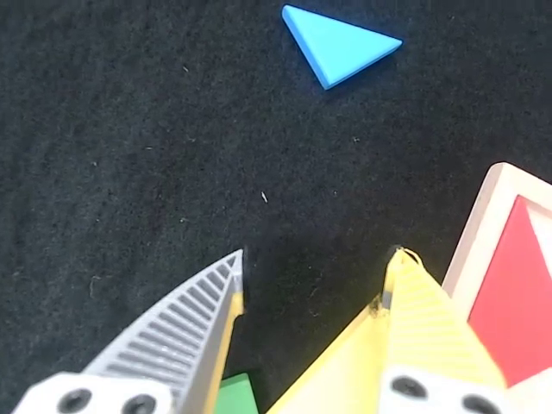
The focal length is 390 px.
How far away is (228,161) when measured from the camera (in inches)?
5.81

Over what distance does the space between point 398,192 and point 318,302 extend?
0.174ft

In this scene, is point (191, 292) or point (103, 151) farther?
point (103, 151)

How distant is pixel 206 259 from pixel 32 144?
74mm

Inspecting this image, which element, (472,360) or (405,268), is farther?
(405,268)

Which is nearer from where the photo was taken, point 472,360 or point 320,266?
point 472,360

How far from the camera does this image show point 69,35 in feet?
0.47

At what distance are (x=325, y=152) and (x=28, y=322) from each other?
0.12 metres

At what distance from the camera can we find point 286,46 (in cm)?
15.2

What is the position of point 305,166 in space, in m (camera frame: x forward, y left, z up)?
(0.151, -0.015, 0.014)

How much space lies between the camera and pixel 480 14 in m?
0.16

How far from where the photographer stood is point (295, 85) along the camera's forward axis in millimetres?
152

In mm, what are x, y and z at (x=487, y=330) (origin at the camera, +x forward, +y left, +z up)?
(148, -83, -48)

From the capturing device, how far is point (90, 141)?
14.2 centimetres

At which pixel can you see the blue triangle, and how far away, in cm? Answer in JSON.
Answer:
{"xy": [341, 48], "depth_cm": 14.7}

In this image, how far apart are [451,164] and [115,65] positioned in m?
0.14

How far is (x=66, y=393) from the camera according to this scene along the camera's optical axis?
72mm

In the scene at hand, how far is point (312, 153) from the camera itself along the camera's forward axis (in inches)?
5.96
